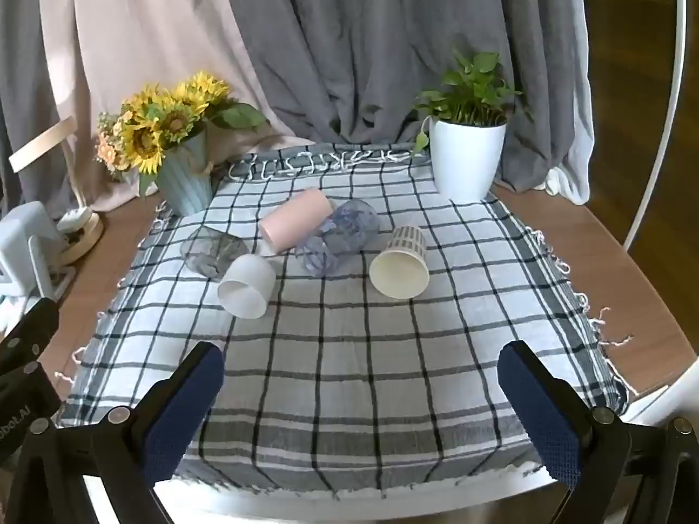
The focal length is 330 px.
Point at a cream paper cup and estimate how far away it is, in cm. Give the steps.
Position in the image: (401, 261)
Edge pixels: (383, 249), (429, 281)
Size in the image = √((429 - 383)² + (281 - 249)²) = 56 px
Actual size ≈ 7.0 cm
Depth = focal length · actual size / size in the image = 330 · 7.0 / 56 = 41.2 cm
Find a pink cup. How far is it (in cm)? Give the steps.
Position in the image: (296, 220)
Edge pixels: (267, 241), (326, 198)
Size in the image = √((326 - 267)² + (241 - 198)²) = 73 px
Actual size ≈ 11.2 cm
Depth = focal length · actual size / size in the image = 330 · 11.2 / 73 = 50.6 cm
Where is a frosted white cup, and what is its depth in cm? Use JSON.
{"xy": [246, 284], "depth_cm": 39.2}
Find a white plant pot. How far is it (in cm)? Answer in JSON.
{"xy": [466, 160], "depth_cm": 53.7}
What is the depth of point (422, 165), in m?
0.714
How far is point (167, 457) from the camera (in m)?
0.063
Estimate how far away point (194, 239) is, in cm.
48.8
